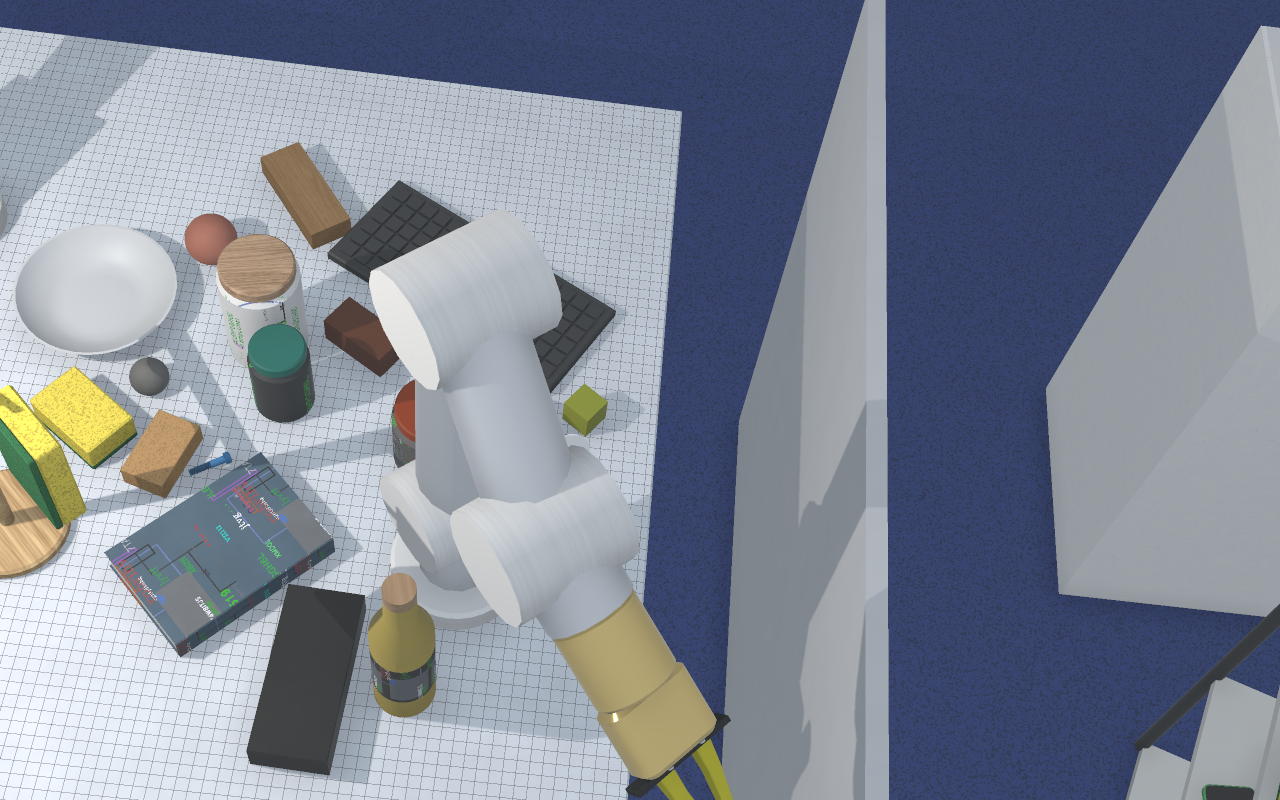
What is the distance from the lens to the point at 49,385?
1.70m

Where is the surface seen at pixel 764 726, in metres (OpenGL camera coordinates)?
(0.149, -0.391, -1.985)

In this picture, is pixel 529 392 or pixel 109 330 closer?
pixel 529 392

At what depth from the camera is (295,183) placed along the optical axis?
187.3cm

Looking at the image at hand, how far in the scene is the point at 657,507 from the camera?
2563 mm

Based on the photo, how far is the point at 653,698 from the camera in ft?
4.21

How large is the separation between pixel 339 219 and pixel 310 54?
1.21m

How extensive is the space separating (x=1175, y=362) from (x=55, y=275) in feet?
4.56

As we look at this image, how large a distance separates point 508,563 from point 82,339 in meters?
0.77

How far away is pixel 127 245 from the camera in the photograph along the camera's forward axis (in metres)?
1.82

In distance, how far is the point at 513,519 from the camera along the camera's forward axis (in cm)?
122.3

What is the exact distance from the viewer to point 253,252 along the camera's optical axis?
5.498 ft

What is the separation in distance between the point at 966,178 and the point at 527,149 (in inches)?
48.62

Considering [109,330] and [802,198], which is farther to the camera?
[802,198]

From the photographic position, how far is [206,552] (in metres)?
1.63

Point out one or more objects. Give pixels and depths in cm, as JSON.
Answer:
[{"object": "book", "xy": [220, 553], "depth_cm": 162.8}, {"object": "sponge", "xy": [37, 460], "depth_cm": 125.9}]

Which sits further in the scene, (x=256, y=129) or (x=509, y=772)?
(x=256, y=129)

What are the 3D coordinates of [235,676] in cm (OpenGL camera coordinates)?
(-39.0, -26.6, -159.7)
